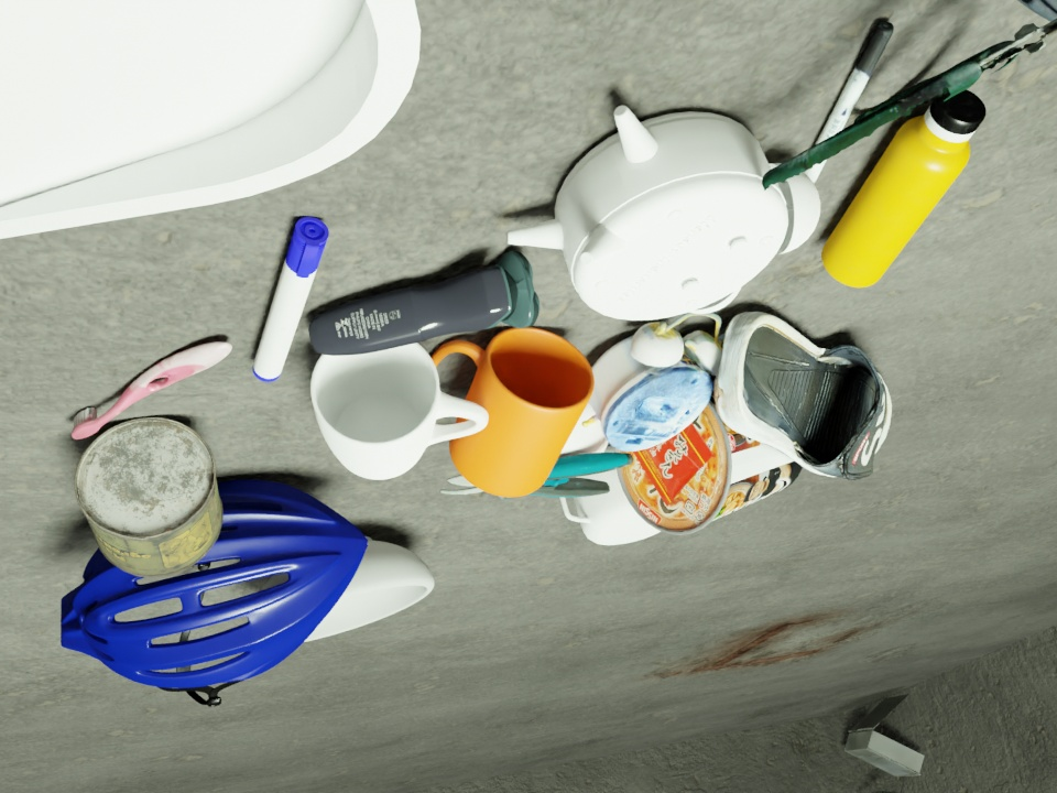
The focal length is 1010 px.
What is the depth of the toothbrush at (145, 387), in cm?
64.6
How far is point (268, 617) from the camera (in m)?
0.750
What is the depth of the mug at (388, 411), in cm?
67.5
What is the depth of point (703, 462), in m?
0.779
